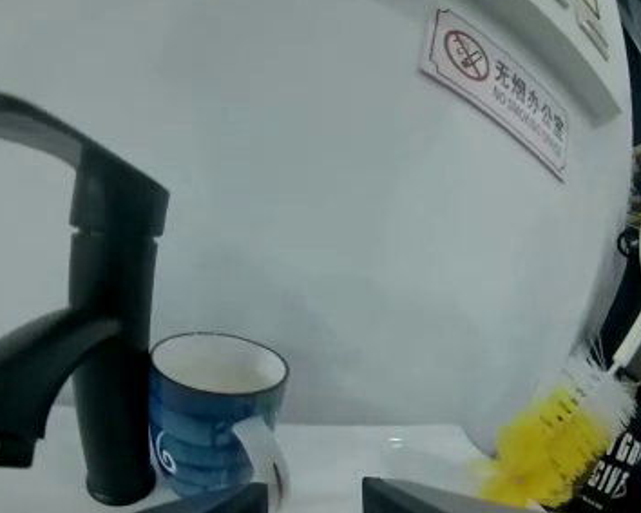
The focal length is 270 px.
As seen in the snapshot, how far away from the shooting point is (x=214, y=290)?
0.697 ft

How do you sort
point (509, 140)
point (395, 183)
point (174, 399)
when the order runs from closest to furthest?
point (174, 399) → point (395, 183) → point (509, 140)

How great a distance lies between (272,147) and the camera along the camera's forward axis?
0.224 m

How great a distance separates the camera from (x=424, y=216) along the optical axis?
0.265 meters

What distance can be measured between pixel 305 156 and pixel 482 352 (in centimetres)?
29.3

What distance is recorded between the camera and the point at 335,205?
240 millimetres

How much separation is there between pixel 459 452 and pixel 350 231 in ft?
0.836

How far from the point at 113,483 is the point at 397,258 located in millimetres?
278

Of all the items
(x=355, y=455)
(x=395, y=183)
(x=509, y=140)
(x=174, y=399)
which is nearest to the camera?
(x=174, y=399)

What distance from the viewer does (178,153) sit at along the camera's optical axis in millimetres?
202

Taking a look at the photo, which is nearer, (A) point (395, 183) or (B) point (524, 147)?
(A) point (395, 183)

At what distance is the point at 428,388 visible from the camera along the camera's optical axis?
0.898 ft

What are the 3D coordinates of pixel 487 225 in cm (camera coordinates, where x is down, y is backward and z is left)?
(-4.2, -28.8, -18.4)

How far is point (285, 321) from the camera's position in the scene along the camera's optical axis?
0.229 m

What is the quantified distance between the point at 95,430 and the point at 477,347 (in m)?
0.364

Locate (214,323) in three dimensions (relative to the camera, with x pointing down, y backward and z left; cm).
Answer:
(5.3, -21.3, 8.9)

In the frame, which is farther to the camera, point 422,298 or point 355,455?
point 422,298

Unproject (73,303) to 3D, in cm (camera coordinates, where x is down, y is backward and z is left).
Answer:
(1.3, -9.4, 10.7)

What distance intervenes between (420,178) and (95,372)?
0.940 feet

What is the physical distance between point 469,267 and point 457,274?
0.019 meters

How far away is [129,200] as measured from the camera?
0.321 feet

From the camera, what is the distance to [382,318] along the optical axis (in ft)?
0.836
